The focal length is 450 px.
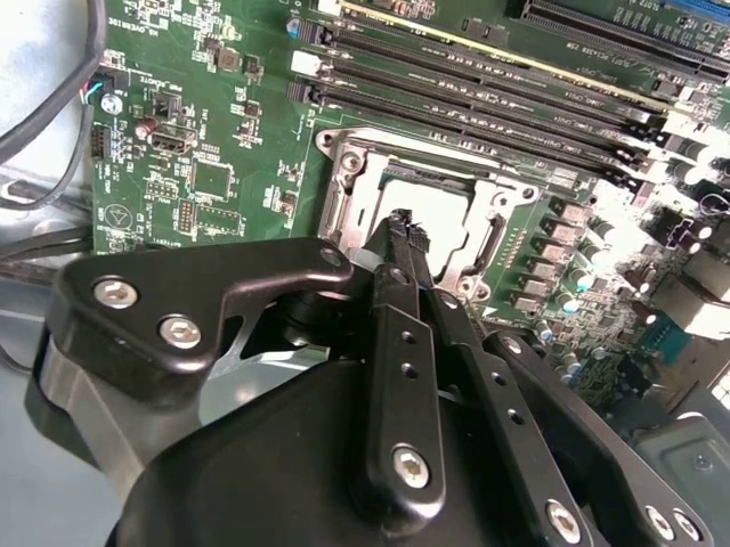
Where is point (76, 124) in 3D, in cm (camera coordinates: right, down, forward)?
(-12.7, -6.5, 19.8)

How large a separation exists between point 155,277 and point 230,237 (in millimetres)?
137

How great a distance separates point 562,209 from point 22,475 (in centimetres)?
24.2

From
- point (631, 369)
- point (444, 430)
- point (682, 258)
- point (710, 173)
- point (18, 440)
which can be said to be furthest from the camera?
point (631, 369)

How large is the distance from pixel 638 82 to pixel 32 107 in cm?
25.6

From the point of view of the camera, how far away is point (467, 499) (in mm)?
71

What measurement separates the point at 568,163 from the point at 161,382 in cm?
18.8

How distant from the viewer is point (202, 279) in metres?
0.09

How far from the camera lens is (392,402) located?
0.07m

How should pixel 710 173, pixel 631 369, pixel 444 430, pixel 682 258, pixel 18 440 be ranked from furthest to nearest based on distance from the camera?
1. pixel 631 369
2. pixel 682 258
3. pixel 710 173
4. pixel 18 440
5. pixel 444 430

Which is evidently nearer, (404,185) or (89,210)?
(404,185)

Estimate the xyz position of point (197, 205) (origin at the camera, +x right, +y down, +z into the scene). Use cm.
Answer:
(-7.5, -3.0, 20.4)

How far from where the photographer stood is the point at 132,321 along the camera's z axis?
0.07 meters

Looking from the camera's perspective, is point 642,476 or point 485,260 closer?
point 642,476

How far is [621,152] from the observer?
19.3 cm

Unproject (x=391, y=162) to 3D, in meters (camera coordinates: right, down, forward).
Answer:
(0.012, -0.046, 0.193)

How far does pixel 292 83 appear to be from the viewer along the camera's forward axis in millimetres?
178

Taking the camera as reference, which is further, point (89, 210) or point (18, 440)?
point (89, 210)

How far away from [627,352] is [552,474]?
0.22 m

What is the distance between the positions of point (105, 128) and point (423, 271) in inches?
5.70

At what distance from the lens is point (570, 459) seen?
0.10m

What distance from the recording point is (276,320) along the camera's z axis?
0.11 m

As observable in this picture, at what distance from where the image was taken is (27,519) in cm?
15.2
